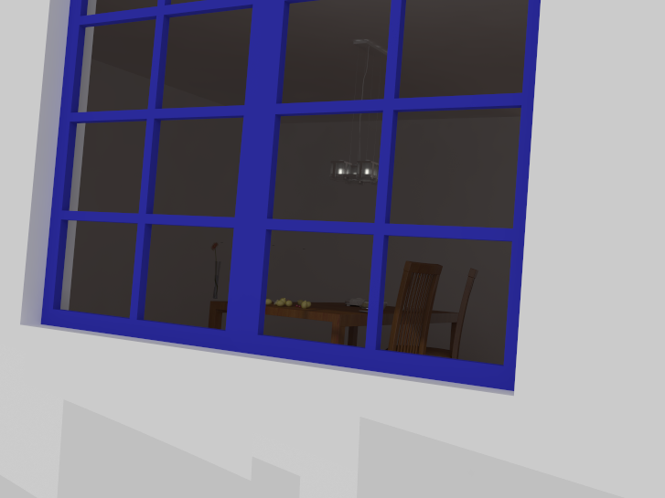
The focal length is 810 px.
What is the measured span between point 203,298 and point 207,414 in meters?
5.50

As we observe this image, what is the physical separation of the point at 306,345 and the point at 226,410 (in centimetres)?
29

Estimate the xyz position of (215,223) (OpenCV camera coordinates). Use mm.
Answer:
(-351, -77, 2445)

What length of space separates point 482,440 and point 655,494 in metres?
0.39

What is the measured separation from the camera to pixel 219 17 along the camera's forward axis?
16.6 feet

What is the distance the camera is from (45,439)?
2.63 metres

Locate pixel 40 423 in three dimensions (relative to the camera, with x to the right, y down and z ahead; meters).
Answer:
(-0.94, 0.56, 2.65)

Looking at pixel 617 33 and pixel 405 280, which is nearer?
pixel 617 33

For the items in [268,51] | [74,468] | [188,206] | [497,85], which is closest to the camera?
[268,51]

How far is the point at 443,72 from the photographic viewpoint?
5.96 m

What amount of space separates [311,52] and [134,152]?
6.54 ft

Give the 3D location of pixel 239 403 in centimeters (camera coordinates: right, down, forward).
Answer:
(-26, 43, 226)

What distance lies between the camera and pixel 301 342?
227 cm

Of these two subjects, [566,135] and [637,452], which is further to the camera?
[566,135]

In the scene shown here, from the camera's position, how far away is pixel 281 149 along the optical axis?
28.1 feet

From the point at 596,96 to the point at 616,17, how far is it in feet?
0.59

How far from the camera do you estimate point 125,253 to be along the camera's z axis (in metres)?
6.84

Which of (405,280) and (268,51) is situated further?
(405,280)

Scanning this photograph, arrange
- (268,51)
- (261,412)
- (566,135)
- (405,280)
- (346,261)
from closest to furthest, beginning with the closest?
(566,135), (261,412), (268,51), (405,280), (346,261)

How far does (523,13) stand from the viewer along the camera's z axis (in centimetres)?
452

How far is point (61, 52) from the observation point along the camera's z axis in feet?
9.24

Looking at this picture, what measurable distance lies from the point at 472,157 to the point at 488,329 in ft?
5.21

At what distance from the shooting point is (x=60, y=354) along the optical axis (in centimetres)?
262
